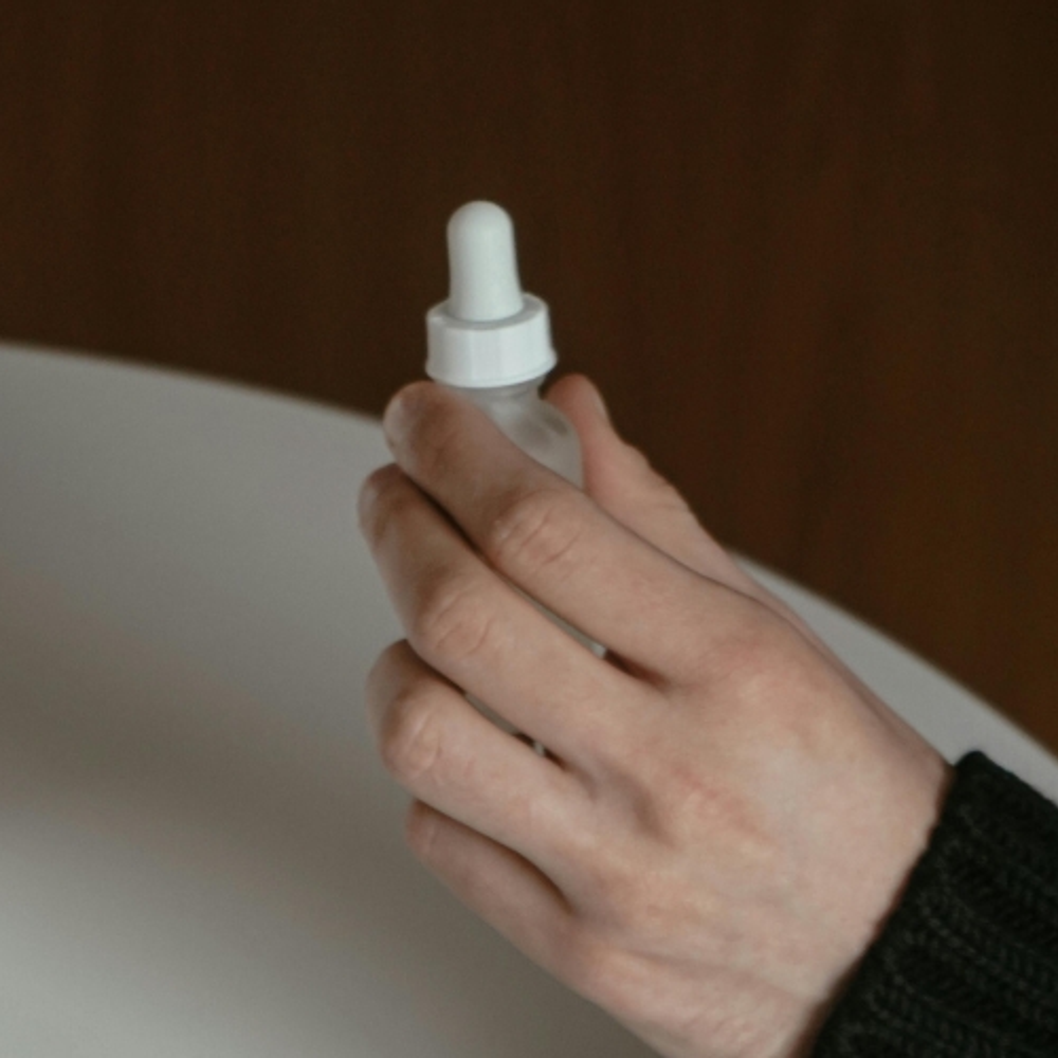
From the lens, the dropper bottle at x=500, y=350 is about 548 mm away.
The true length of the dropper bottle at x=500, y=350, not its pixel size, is 93 mm.
